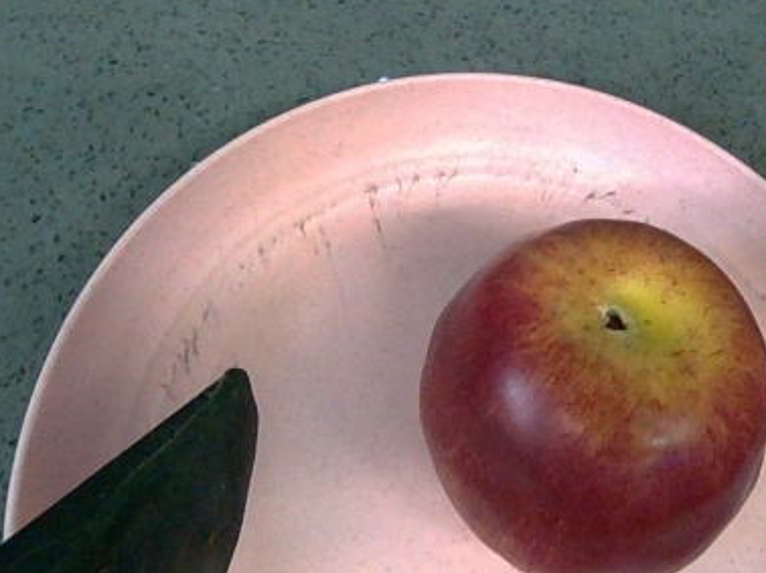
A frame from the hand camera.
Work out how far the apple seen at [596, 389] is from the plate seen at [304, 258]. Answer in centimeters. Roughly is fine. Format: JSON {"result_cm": 11}
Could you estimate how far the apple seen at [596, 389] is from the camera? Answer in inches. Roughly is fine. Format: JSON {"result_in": 6}
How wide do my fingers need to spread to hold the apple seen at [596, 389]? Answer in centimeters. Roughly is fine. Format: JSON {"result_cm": 8}
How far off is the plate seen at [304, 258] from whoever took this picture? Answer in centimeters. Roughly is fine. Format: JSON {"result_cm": 23}
